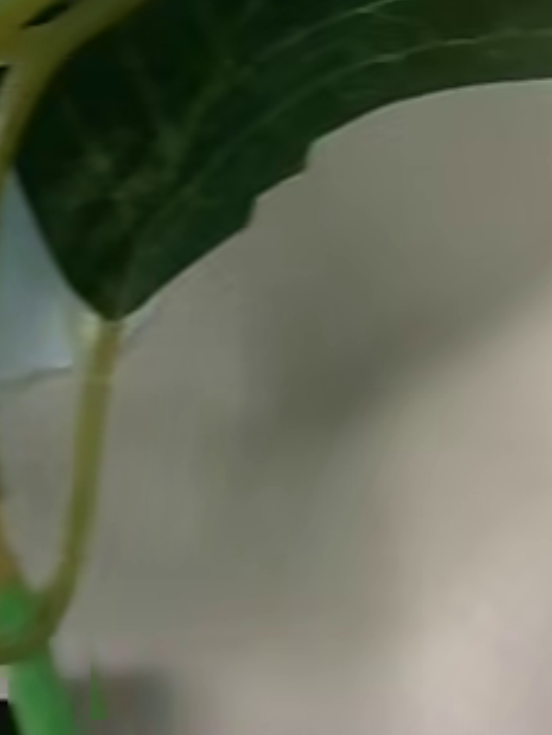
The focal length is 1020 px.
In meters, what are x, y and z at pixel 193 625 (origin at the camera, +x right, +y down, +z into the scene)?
(-0.009, 0.028, 0.118)

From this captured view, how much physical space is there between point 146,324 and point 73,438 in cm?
1.5

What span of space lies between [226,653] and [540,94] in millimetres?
75

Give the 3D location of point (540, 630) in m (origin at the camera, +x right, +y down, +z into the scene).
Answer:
(0.030, 0.029, 0.117)

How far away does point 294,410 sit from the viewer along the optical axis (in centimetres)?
11.9

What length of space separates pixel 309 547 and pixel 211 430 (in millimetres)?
17

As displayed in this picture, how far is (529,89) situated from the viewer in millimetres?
120

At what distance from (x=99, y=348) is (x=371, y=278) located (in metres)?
0.032

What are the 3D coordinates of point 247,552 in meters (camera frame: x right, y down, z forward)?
(-0.003, 0.020, 0.118)

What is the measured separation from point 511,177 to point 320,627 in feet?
0.184

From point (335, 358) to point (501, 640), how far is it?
37 mm

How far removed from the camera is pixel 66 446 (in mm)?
120

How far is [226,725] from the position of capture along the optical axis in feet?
0.385

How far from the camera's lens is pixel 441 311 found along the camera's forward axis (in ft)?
0.388

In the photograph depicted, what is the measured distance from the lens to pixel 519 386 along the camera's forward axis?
0.387 feet

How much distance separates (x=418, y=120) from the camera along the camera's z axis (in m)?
0.120

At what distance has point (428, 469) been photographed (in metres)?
0.118

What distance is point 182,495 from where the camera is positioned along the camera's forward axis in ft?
0.388
